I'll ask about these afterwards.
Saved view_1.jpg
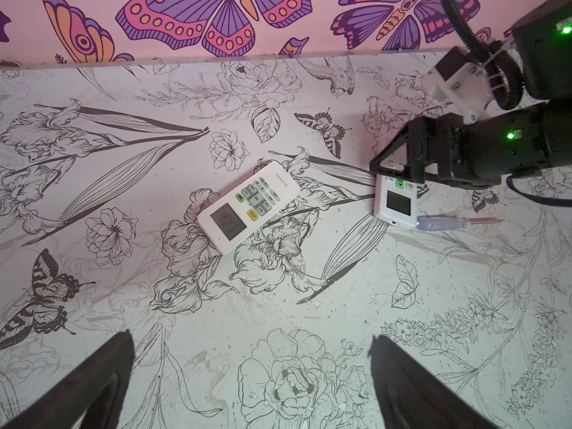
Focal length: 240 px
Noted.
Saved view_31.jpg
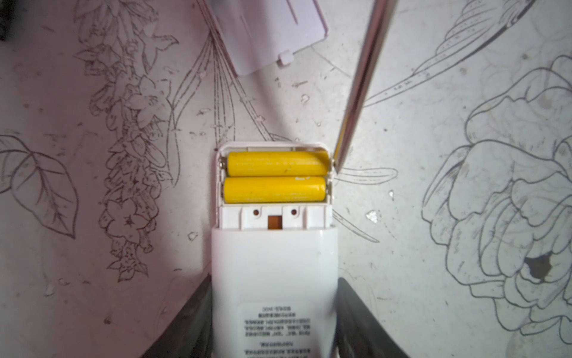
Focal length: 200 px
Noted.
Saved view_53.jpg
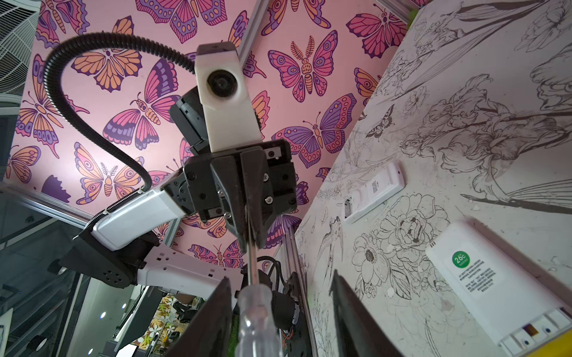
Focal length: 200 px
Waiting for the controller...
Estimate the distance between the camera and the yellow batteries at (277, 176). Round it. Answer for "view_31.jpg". 0.09 m.
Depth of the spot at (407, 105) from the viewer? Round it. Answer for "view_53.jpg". 0.41 m.
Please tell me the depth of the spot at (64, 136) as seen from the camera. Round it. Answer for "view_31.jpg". 0.09 m.
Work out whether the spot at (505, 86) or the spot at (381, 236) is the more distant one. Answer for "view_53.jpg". The spot at (381, 236).
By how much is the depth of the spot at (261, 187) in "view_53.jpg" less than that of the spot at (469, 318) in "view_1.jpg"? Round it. 0.20 m.
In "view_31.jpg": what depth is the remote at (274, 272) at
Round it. 0.08 m.
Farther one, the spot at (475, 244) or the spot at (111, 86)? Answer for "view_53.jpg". The spot at (111, 86).
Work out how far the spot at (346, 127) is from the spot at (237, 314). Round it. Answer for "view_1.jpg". 0.32 m.
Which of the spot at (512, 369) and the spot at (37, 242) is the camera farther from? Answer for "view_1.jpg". The spot at (512, 369).
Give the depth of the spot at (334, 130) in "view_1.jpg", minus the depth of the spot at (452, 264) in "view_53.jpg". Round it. 0.20 m.
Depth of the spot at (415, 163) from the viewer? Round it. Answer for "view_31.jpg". 0.10 m.
